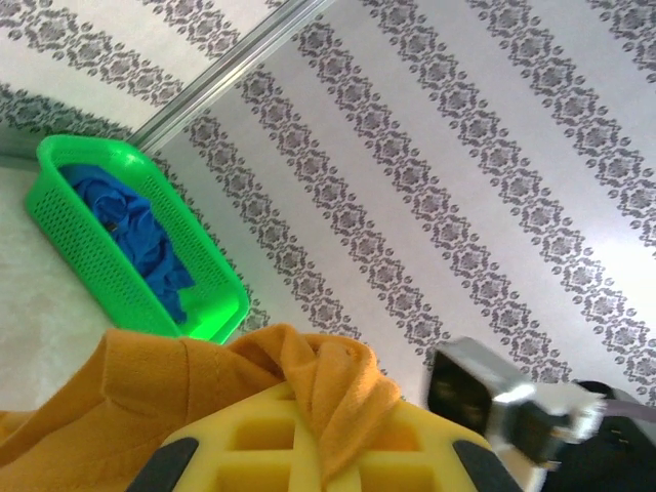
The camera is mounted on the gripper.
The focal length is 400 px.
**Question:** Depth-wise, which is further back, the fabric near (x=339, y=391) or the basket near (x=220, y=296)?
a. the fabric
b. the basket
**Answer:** b

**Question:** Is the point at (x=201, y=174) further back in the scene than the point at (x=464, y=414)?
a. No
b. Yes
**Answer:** b

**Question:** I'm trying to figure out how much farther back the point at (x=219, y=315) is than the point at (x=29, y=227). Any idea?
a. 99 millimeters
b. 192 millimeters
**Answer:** b

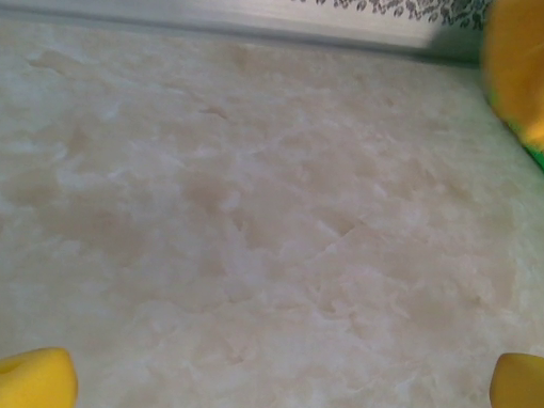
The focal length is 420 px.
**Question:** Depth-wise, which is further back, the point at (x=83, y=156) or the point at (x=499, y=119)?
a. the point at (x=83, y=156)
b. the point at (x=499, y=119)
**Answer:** b

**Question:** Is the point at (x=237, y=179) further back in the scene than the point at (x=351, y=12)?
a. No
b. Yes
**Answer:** a

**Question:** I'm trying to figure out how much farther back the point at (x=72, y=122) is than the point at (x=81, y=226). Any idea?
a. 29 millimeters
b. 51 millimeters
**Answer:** b

